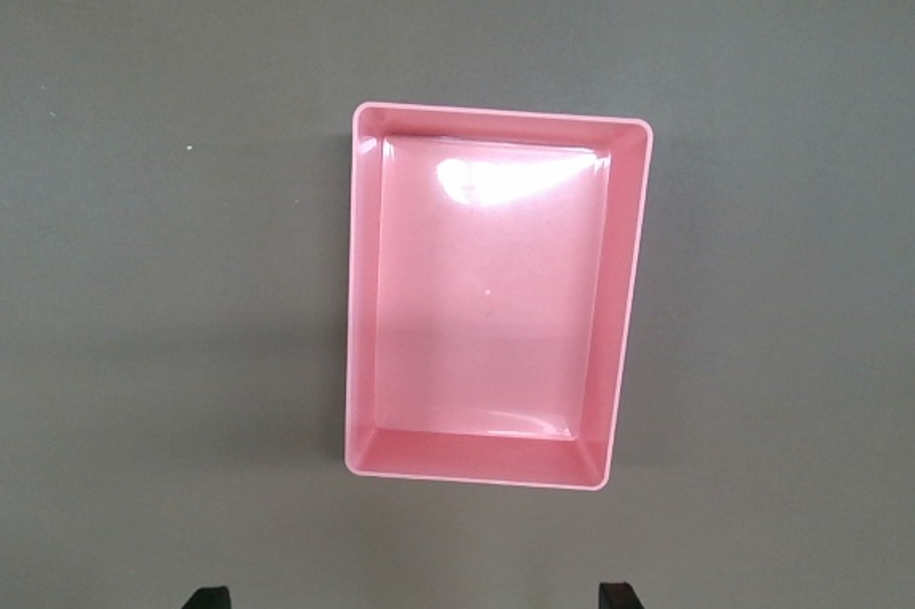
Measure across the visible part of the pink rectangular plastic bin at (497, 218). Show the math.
Physical span ≈ 32.4 cm
Edges: (479, 482), (504, 112)
Apparent span = √((504 − 479)² + (482 − 112)²) = 371 px
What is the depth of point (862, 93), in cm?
57.1
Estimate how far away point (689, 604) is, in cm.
70.8
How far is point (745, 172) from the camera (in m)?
0.59
